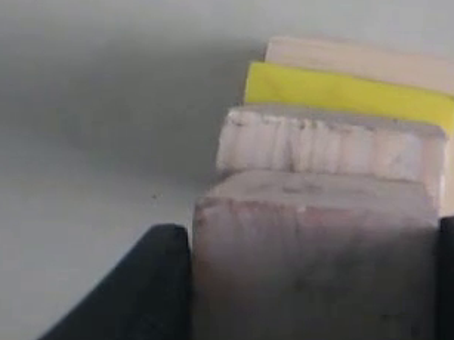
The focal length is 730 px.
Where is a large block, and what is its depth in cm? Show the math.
Position in the image: (277, 235)
Opposite edges: (193, 309), (430, 318)
Size in pixels = √((430 - 193)² + (318 - 309)²) = 237 px
Real size ≈ 3.6 cm
Distance = focal length · real size / size in pixels = 730 · 3.6 / 237 = 11.1 cm
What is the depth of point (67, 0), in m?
0.367
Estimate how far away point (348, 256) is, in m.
0.102
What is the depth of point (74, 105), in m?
0.367
